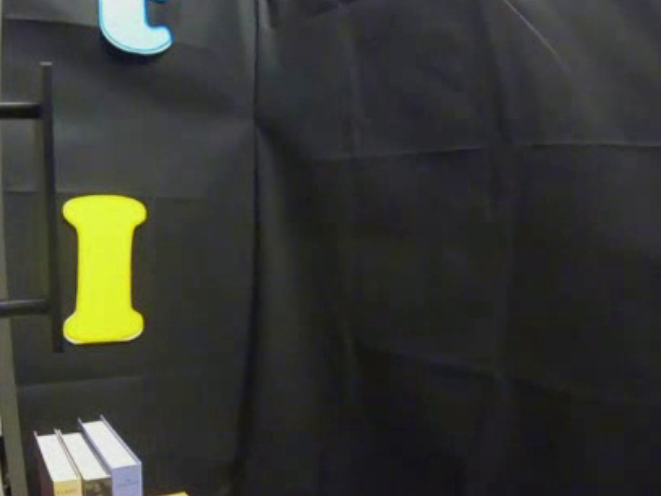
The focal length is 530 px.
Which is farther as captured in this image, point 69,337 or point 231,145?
point 231,145

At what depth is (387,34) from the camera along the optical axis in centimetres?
91.1

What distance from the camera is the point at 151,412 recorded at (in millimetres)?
958

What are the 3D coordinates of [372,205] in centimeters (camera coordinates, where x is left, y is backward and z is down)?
(-8.1, -95.6, -8.6)

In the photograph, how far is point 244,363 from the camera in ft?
3.74

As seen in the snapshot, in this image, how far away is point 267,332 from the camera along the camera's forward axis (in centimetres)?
112.2

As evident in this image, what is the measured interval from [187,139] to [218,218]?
20.0cm

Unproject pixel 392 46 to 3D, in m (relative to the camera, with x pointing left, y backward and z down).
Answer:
(-0.149, -0.903, -0.413)

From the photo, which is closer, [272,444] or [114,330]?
[114,330]

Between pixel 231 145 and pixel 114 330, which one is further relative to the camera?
pixel 231 145

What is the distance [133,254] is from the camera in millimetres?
925

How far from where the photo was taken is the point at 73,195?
83.4 centimetres

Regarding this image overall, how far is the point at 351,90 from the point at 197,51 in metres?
0.36

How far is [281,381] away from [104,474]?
0.64 meters

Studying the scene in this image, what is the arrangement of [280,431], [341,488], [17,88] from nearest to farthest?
[17,88]
[341,488]
[280,431]

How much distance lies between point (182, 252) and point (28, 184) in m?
0.35

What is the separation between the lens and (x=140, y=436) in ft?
3.08

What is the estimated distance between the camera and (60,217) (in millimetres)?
816

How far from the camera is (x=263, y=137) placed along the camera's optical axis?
1.15m

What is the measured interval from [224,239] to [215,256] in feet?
0.15

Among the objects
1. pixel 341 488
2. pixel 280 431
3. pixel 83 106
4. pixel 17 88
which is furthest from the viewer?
pixel 280 431

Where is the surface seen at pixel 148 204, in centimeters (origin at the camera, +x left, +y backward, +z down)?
(34.5, -95.1, -9.9)

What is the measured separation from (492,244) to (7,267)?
79.4 cm
